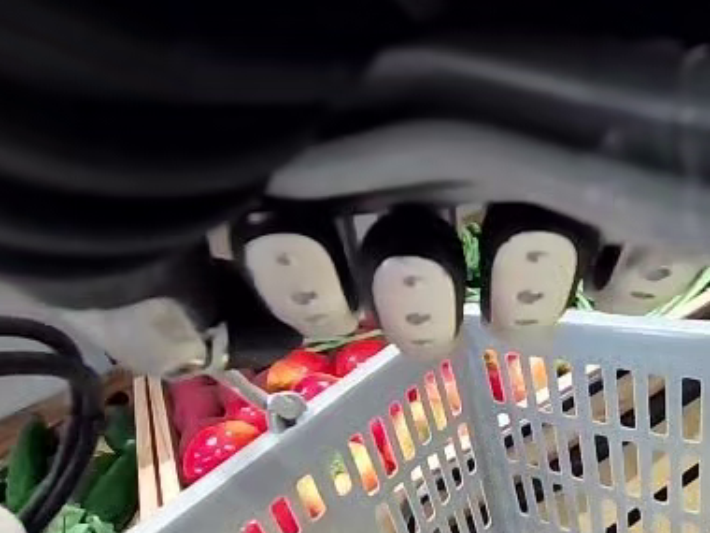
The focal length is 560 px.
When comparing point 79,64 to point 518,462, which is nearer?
point 79,64

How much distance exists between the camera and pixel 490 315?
0.295 feet

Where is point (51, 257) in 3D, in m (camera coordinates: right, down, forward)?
(-0.035, -0.001, 0.070)

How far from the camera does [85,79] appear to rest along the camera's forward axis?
56 millimetres

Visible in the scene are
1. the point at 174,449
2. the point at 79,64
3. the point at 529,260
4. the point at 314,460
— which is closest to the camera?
the point at 79,64

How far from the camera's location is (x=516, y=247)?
2.99 inches

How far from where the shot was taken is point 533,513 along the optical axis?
299 mm

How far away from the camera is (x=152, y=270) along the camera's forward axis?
3.03 inches

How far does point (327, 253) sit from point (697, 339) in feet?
0.64

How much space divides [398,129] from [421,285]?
0.090 ft

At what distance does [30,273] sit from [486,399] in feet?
0.81

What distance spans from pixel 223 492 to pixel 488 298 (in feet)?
0.50

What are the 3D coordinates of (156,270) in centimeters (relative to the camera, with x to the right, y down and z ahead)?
(-2.6, 0.1, 7.8)

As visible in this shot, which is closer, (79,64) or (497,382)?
(79,64)

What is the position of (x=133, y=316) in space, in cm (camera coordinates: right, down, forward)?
(-3.1, 0.8, 8.4)

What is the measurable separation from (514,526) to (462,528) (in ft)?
0.16

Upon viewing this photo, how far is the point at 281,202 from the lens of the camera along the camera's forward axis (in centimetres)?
7.7

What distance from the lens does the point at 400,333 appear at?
94 millimetres

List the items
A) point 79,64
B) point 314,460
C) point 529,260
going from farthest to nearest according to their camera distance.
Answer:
point 314,460
point 529,260
point 79,64

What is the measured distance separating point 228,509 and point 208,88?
179mm

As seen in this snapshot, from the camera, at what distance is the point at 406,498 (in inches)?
11.08

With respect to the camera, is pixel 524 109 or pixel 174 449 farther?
pixel 174 449

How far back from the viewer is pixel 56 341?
6.39 inches
